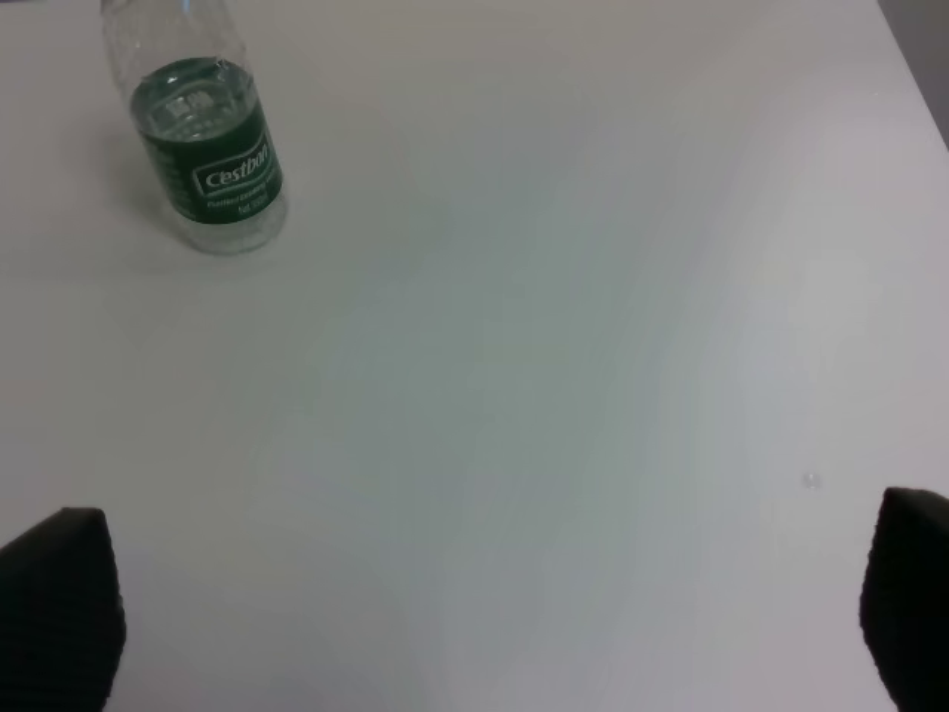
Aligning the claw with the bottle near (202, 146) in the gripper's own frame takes 125 mm to the left and 9 mm up.
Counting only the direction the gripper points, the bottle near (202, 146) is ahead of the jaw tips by 315 mm.
